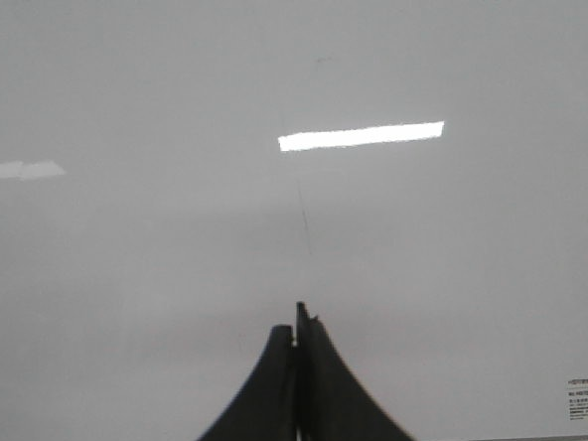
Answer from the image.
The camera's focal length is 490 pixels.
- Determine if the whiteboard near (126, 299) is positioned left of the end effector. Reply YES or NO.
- YES.
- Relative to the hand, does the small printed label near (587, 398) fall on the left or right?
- Right, judging by the image.
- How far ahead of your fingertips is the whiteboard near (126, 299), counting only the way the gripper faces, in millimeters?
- About 182 millimeters, forward only.
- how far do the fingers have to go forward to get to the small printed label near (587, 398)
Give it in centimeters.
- Roughly 15.3 centimeters ahead of the tips.
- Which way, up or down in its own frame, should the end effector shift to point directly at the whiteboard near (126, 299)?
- Go down.
